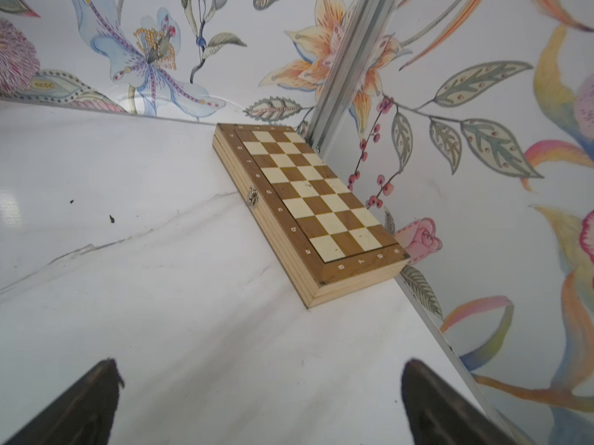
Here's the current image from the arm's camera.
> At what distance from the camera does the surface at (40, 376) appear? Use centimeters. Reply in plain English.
From the look of it, the surface at (40, 376) is 14.9 cm from the camera.
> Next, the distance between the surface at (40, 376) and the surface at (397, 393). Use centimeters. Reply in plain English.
The surface at (40, 376) and the surface at (397, 393) are 23.8 cm apart.
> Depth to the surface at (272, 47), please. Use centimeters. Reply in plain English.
The surface at (272, 47) sits 42.9 cm from the camera.
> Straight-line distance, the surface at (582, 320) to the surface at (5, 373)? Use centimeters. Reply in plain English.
Straight-line distance, the surface at (582, 320) to the surface at (5, 373): 40.5 cm.
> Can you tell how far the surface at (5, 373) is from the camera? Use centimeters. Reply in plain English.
The camera sees the surface at (5, 373) at a depth of 14.3 cm.
